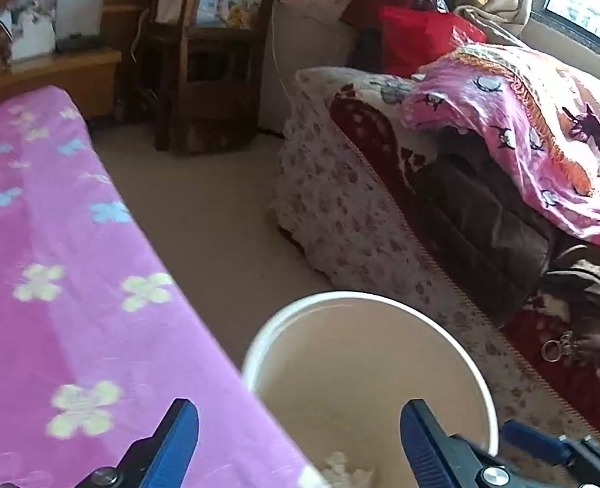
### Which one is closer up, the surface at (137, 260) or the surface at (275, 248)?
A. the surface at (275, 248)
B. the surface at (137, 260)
B. the surface at (137, 260)

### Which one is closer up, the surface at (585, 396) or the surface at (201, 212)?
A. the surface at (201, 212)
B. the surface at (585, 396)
B. the surface at (585, 396)

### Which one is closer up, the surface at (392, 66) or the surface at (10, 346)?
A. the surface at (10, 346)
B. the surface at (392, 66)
A. the surface at (10, 346)

